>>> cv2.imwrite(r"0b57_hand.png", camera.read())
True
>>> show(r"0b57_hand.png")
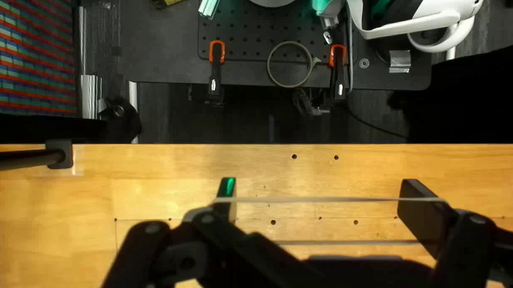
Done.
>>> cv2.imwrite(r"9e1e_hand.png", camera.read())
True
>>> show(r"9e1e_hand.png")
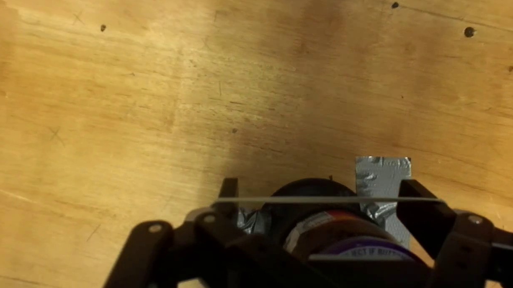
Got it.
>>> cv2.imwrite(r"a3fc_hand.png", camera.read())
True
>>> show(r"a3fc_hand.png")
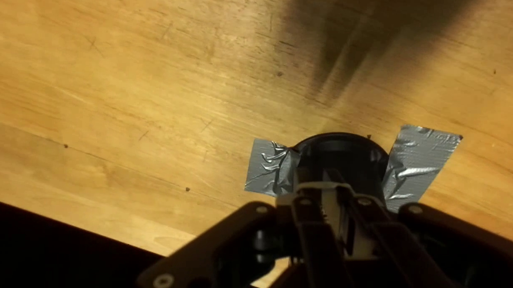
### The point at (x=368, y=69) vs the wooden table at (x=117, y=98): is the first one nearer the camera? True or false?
true

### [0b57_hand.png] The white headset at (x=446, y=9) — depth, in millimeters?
441

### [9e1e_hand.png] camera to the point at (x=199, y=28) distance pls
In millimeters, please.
263

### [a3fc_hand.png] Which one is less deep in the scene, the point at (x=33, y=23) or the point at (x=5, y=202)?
point at (x=33, y=23)

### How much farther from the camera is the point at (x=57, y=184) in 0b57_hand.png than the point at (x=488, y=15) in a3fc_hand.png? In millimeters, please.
406

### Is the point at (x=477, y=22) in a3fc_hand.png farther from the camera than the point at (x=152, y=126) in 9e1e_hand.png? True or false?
false

